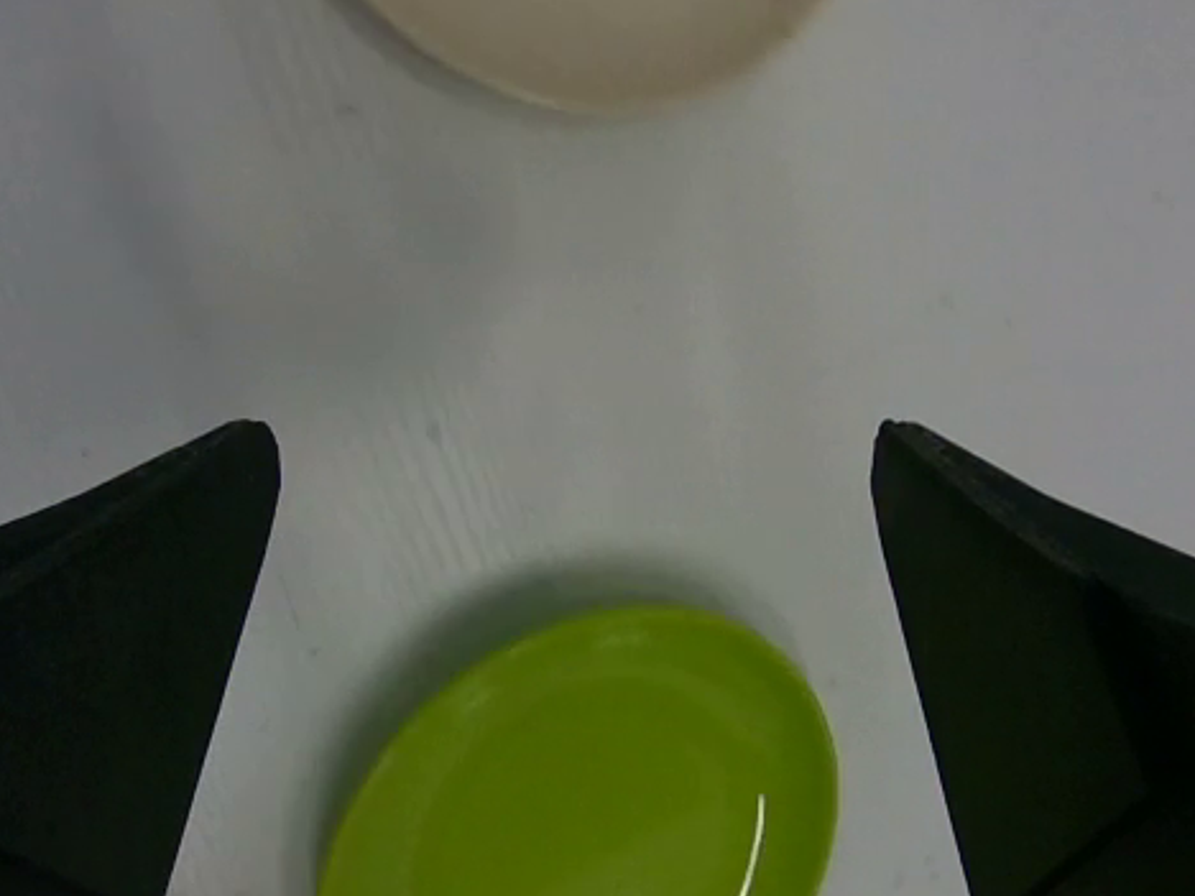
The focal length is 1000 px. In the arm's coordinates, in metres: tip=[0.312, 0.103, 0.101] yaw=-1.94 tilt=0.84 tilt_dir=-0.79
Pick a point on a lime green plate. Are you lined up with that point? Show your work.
Lime green plate: pixel (621, 777)
Where the gripper would land if lowered vertically: (414, 356)
Offset right in the image ≈ 0.052 m
Offset up in the image ≈ -0.120 m
Image right, in the arm's axes = (cos(yaw), sin(yaw)) = (cos(-1.94), sin(-1.94)) = (-0.361, -0.933)
Image up, in the arm's axes = (-sin(yaw), cos(yaw)) = (0.933, -0.361)
Move = offset right × image right + offset up × image up = 0.052 × (-0.361, -0.933) + (-0.120) × (0.933, -0.361) = (-0.131, -0.005) m
Target = tip + move = (0.312, 0.103) + (-0.131, -0.005) = (0.181, 0.098) m
Length of the move = √((-0.131)² + (-0.005)²) = 0.131 m
Lined up (within 0.02 m)? 0.131 ≥ 0.02, so no
